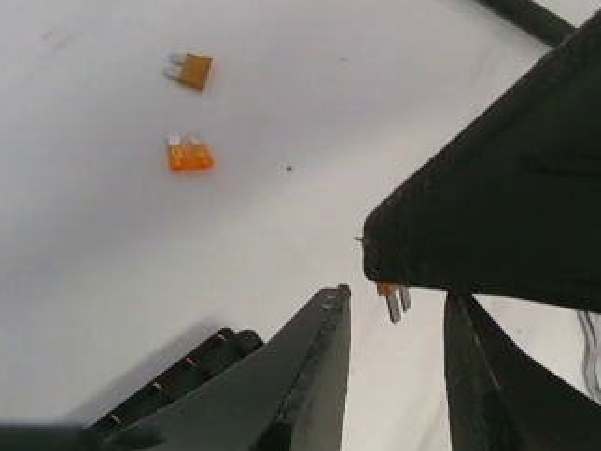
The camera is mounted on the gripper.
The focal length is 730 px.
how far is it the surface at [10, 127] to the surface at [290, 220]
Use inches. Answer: approximately 4.8in
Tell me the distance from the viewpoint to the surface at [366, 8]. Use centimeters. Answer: approximately 41.7cm
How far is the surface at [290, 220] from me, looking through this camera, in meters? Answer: approximately 0.336m
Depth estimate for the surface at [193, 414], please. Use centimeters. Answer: approximately 8.7cm
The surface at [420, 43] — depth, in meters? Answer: approximately 0.418m
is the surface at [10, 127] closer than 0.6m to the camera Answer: yep
